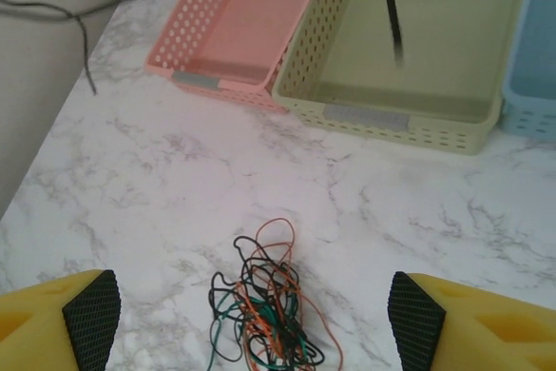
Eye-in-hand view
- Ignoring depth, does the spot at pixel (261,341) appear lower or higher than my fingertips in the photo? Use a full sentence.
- The spot at pixel (261,341) is lower in the photo.
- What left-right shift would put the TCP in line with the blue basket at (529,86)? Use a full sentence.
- The left-right offset of the blue basket at (529,86) with respect to the end effector is 272 mm right.
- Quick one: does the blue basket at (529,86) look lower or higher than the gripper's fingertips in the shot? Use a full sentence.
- The blue basket at (529,86) is higher in the shot.
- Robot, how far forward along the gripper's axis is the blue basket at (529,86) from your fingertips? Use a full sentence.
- In the gripper's forward direction, the gap from the tips to the blue basket at (529,86) measures 290 mm.
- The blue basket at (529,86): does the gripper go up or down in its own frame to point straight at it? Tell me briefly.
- Shift down.
